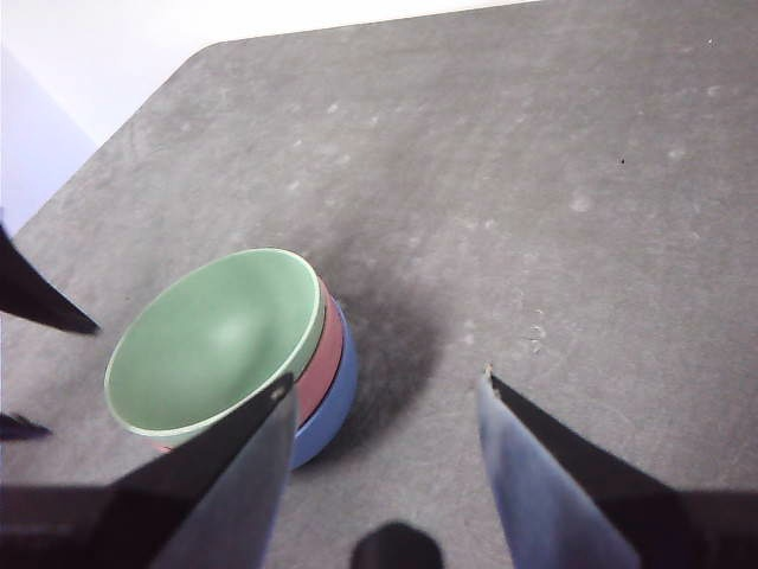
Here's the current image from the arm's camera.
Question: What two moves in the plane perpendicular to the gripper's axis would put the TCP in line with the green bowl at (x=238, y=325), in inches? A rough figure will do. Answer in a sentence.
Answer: In gripper coordinates, pointing the fingers straight at the green bowl at (x=238, y=325) calls for a shift of 5in to the left and 5in down.

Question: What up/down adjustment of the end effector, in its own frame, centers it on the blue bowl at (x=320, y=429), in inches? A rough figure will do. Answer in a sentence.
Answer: For the arm to point straight at the blue bowl at (x=320, y=429), its up/down shift in the end effector's frame is 6in down.

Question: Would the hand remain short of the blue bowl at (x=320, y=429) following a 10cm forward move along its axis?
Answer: yes

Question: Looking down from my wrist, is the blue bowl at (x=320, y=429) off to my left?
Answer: yes

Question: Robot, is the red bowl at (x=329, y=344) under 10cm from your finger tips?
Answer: no

